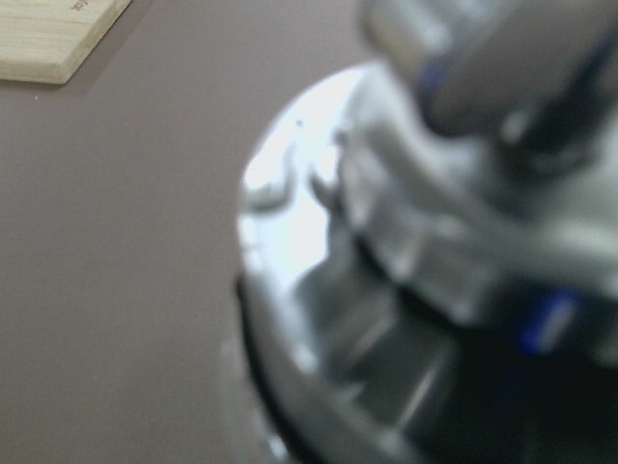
Q: What's the distance to point x=197, y=69 from the camera position (m)?
A: 0.356 metres
Q: What's the distance to point x=573, y=59 from the camera position (m)?
A: 0.195 metres
Q: What's the distance to point x=317, y=31 from the camera position (m)?
A: 0.409 metres
Q: What's the distance to point x=68, y=217 from the camera position (m)?
A: 0.249 metres
Q: What's the distance to point x=88, y=419 from the camera position (m)?
A: 0.181 metres
Q: What's the distance to point x=32, y=156 from the camera position (m)?
A: 0.280 metres
Q: what is distance of point x=157, y=176 to the camera
In m, please.
A: 0.274 metres
Q: Estimate how far point x=32, y=156 lies from point x=317, y=31 in the physical scene. In m, please.
A: 0.260 metres
